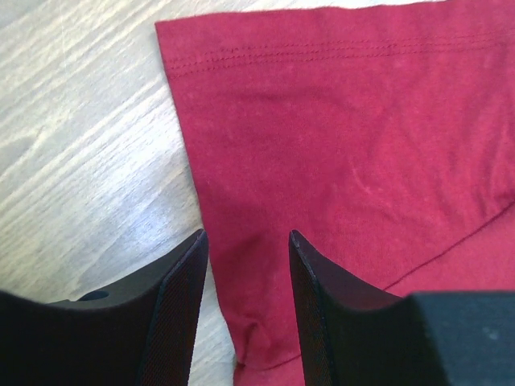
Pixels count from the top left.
**Question:** Should the hand be moved left or right to match up with the red cloth at pixel column 338, row 137? Format: JSON
**Answer:** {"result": "right"}

**Question:** From the tips of the fingers, how far forward along the approach axis is the red cloth at pixel column 338, row 137? Report lengths in meters. Format: JSON
**Answer:** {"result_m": 0.049}

